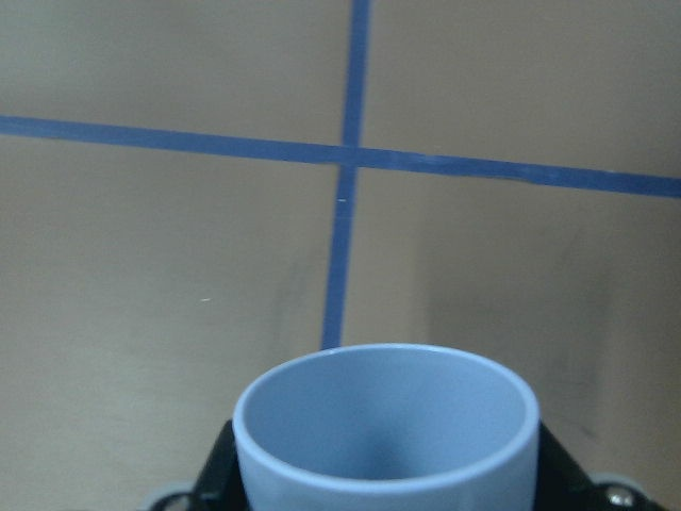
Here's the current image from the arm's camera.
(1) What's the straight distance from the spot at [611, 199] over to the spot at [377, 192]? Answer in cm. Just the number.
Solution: 11.5
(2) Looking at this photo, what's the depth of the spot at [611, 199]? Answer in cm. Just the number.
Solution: 24.3
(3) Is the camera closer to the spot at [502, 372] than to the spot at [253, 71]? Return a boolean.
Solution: True
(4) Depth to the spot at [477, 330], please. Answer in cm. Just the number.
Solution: 24.4
